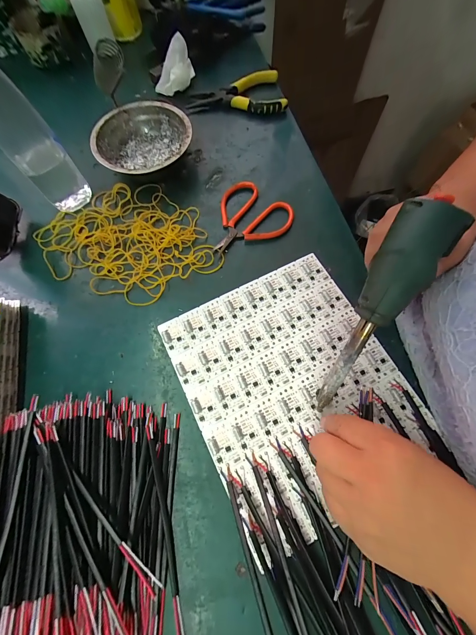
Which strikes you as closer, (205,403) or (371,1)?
(205,403)

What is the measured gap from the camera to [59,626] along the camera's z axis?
17.2cm

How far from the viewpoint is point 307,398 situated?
0.247m

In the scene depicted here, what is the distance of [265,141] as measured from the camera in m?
0.360

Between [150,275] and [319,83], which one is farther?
[319,83]

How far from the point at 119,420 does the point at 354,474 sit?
0.206 meters

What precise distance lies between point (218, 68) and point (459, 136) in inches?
28.07

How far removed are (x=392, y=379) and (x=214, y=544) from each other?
222 mm

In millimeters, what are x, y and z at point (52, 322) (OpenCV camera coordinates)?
(-210, 5, 286)

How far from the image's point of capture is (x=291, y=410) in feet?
0.811

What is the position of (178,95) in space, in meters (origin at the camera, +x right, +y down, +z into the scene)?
(-0.090, -0.338, 0.384)

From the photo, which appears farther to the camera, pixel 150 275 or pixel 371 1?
pixel 371 1

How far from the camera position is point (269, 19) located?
1.227 ft

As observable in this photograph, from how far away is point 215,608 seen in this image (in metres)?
0.199

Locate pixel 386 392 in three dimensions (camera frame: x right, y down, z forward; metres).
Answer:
(0.147, 0.074, 0.249)

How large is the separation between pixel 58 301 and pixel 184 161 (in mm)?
251

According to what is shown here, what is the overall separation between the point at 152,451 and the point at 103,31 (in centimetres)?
63.9

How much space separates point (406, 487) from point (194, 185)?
1.245ft

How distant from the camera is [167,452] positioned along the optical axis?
0.236 meters

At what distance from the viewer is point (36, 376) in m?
0.263

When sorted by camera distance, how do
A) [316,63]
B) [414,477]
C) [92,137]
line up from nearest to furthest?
[414,477]
[92,137]
[316,63]

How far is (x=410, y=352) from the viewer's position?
0.253 meters

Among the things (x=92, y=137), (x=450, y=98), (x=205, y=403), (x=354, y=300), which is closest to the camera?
(x=205, y=403)
